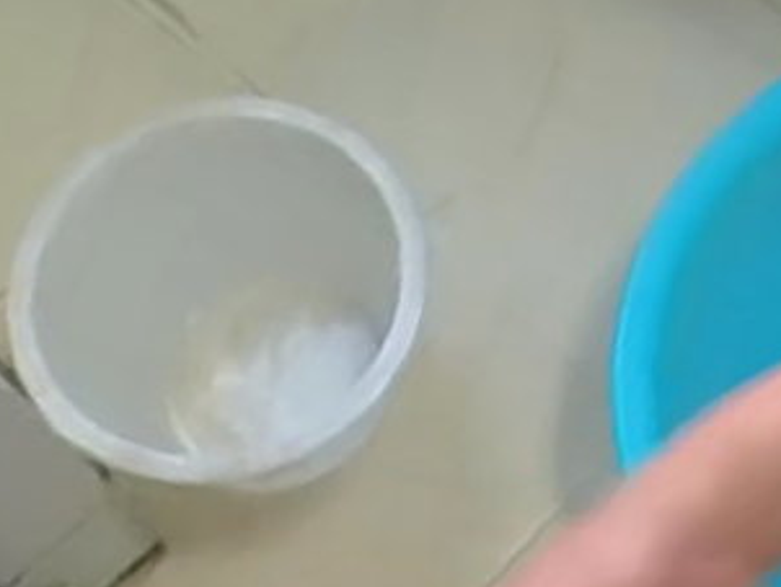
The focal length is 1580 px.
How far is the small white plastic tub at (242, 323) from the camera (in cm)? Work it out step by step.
Opposite edges: (5, 296), (426, 296)
Actual span ≈ 20.5 cm
Span in the image = 426 - 5 = 421 px
Depth = focal length * actual span / span in the image = 1580 * 20.5 / 421 = 76.9 cm
